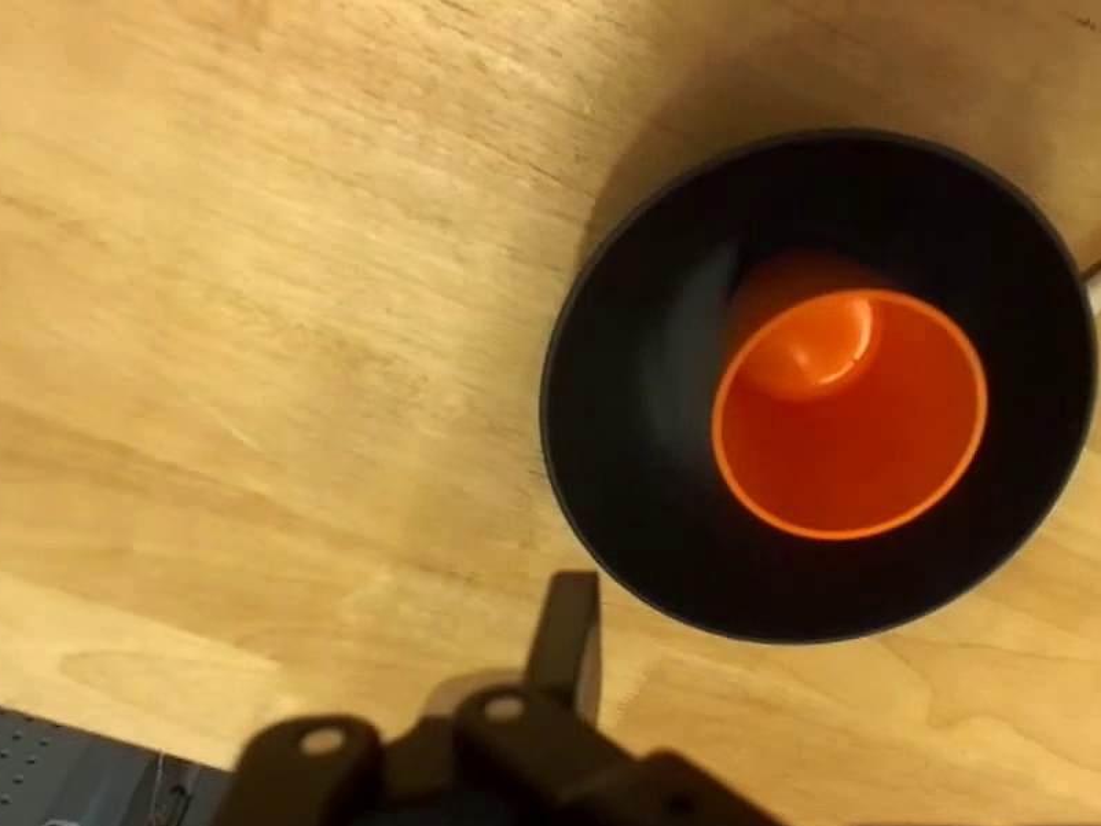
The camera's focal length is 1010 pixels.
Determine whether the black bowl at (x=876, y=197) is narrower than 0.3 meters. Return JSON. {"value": true}
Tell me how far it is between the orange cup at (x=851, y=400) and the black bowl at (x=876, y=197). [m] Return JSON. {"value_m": 0.073}
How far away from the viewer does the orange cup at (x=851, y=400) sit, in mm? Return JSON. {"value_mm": 357}
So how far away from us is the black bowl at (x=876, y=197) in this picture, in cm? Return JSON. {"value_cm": 31.3}
